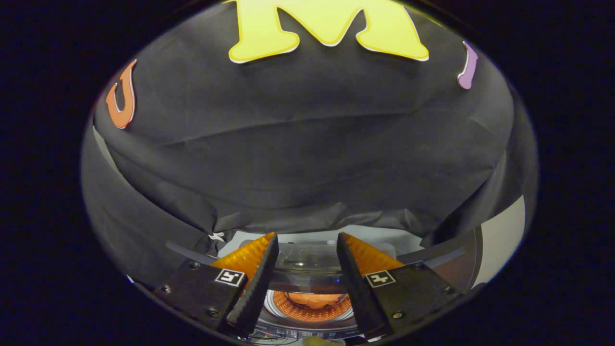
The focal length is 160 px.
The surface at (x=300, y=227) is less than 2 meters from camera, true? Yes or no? yes
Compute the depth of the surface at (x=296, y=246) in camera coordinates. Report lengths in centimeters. 29.9
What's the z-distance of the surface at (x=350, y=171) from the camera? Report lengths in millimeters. 527
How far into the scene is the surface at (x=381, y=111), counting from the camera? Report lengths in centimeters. 30.4
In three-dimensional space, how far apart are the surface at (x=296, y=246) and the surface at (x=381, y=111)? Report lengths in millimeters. 398
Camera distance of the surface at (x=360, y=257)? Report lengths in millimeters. 98
